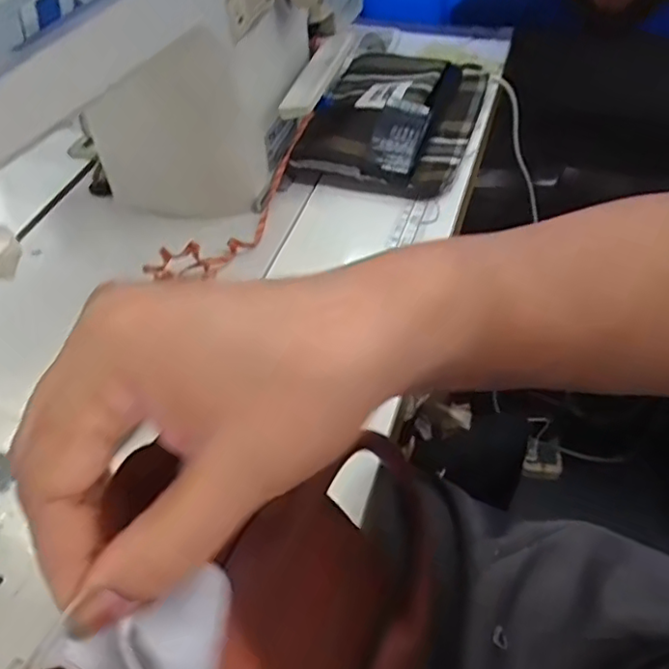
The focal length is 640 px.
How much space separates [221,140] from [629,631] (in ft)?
1.336

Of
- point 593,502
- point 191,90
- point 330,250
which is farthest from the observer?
point 593,502

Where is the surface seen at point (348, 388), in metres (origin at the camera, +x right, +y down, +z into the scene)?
(0.004, 0.015, 0.175)

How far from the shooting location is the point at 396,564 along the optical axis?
295 millimetres

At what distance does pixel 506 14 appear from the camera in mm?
713

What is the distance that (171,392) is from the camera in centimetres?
16.0

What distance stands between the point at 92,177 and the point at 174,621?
387 millimetres

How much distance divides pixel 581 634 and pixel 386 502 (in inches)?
7.76

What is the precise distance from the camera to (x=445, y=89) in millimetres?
532

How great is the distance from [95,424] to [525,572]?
36.7 cm

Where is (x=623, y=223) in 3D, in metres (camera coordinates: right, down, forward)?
(0.118, -0.045, 0.257)

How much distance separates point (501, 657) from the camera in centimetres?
39.0

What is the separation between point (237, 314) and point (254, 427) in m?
0.030

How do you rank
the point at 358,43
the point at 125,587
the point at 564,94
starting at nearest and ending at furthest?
the point at 125,587, the point at 358,43, the point at 564,94

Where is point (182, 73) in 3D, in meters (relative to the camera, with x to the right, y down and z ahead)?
(-0.094, -0.162, 0.395)

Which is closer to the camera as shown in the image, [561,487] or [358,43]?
[358,43]

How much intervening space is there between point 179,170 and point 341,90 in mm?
183

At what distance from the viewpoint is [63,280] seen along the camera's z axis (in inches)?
17.32

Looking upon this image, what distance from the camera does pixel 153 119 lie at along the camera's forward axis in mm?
421

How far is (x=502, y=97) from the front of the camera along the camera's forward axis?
0.582m

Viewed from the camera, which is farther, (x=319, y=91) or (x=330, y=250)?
(x=330, y=250)

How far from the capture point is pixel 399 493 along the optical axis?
12.03 inches

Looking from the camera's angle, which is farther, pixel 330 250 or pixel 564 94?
pixel 564 94
